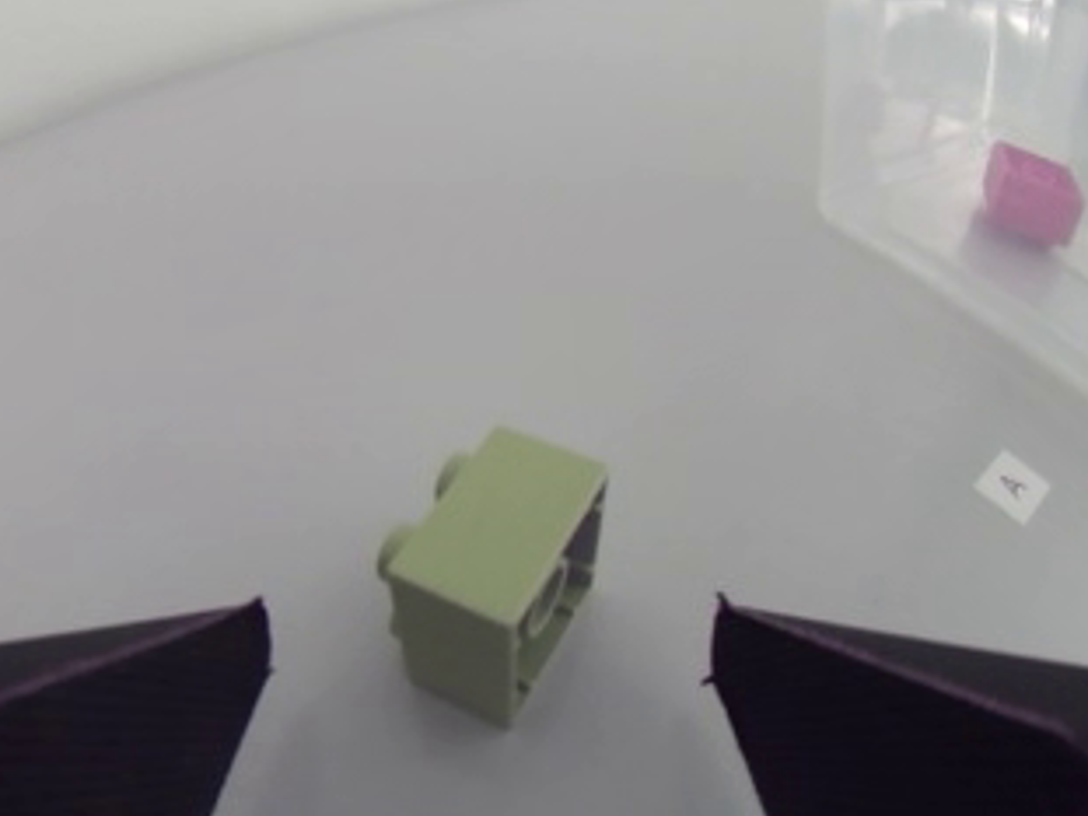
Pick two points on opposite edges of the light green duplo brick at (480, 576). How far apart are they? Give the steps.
Actual size: about 4.2 cm
Endpoints: (426, 686), (548, 442)
Size in pixels = sqrt((548 - 426)^2 + (686 - 442)^2) = 273 px
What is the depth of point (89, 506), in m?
0.151
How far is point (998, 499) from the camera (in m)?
0.147
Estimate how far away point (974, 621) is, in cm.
12.6
